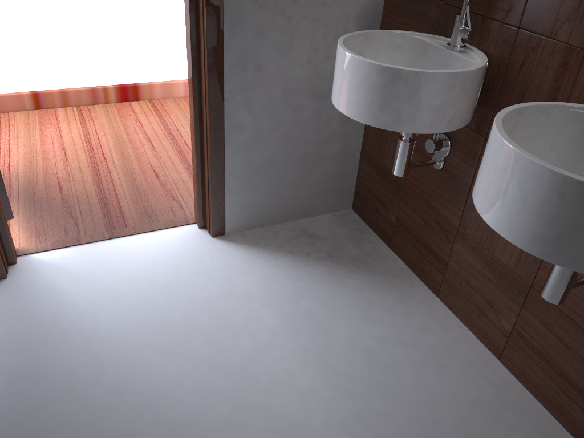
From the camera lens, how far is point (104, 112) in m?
3.05

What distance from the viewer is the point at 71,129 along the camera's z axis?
2823 millimetres

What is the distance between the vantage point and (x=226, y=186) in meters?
1.97

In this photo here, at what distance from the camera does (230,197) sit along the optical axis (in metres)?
2.01

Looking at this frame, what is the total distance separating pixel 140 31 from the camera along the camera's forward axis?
3.03 meters

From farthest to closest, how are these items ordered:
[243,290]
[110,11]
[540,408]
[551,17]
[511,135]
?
[110,11], [243,290], [540,408], [551,17], [511,135]

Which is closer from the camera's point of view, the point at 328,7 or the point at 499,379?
the point at 499,379

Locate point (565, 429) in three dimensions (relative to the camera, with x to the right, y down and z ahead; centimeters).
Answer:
(77, 59, 143)

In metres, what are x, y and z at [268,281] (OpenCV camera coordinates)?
(-0.09, 0.23, 1.87)

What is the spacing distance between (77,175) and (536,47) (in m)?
2.00

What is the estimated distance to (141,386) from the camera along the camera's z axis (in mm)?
1456

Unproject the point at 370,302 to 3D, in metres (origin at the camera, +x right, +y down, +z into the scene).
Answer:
(0.28, 0.30, 1.81)

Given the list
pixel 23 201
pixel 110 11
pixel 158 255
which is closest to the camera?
pixel 158 255

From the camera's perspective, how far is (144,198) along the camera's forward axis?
2.28 m

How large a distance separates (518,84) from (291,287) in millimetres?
996

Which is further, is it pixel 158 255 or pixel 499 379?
pixel 158 255

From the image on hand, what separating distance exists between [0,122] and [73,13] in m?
0.73

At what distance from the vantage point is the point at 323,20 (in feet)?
5.81

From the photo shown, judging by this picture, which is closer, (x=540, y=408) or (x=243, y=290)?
(x=540, y=408)

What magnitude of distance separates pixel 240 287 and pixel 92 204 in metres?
0.85

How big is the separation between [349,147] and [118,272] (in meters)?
1.04

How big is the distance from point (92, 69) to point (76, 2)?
14.9 inches

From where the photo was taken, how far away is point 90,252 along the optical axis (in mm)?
1943
